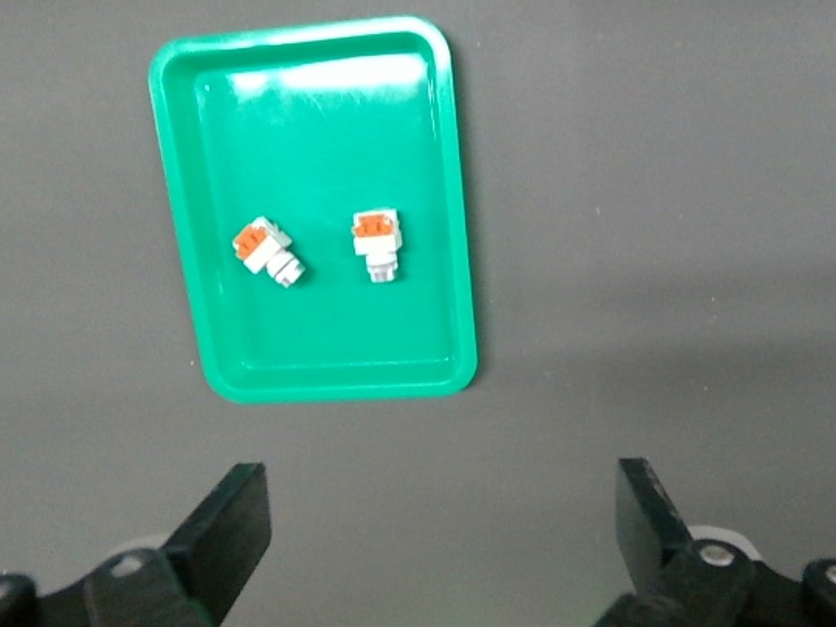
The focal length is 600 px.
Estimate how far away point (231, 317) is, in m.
0.581
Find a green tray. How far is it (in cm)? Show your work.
Position in the image: (303, 128)
Edges: (295, 28), (333, 400)
Span in the image = √((333 − 295)² + (400 − 28)²) = 374 px
Real span ≈ 33.2 cm
Depth = focal length × real span / span in the image = 600 × 33.2 / 374 = 53.3 cm
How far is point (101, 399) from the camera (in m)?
0.621
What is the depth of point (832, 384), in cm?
55.2
